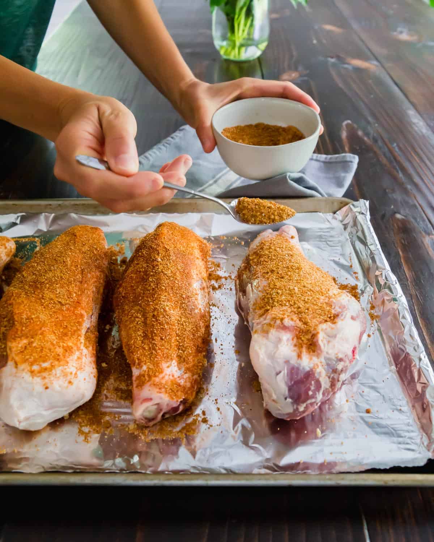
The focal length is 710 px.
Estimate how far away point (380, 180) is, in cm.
77.0
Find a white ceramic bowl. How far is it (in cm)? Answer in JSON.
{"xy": [266, 155], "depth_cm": 66.4}
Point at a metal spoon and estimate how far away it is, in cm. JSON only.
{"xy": [166, 185], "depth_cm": 59.7}
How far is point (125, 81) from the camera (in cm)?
96.3
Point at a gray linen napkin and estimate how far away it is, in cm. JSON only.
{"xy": [238, 186], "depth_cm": 73.8}
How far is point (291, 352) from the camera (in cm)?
52.4
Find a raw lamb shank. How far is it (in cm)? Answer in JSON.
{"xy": [164, 319], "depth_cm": 55.7}
